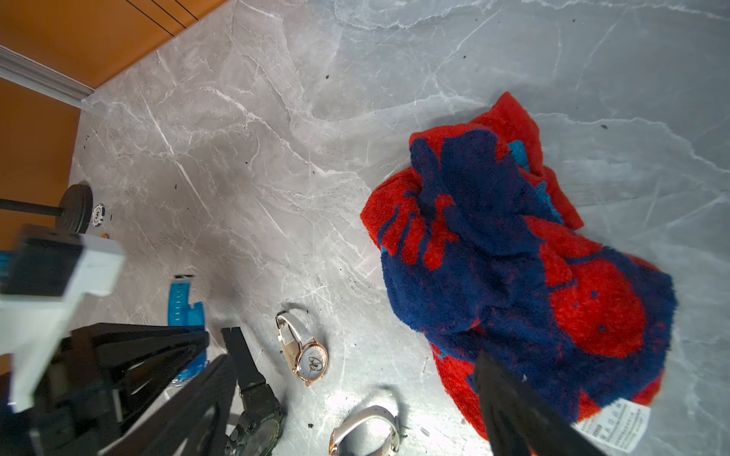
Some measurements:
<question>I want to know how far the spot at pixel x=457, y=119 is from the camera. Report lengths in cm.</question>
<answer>22.2 centimetres</answer>
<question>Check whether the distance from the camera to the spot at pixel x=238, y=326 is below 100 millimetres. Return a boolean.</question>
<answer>False</answer>
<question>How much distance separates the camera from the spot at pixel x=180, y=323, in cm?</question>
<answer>24.8 centimetres</answer>
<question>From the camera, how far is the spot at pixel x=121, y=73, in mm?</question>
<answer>584 millimetres</answer>
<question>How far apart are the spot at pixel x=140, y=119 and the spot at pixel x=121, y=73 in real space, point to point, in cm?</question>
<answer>23.3 centimetres</answer>
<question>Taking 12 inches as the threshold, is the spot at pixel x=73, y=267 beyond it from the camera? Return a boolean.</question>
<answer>False</answer>
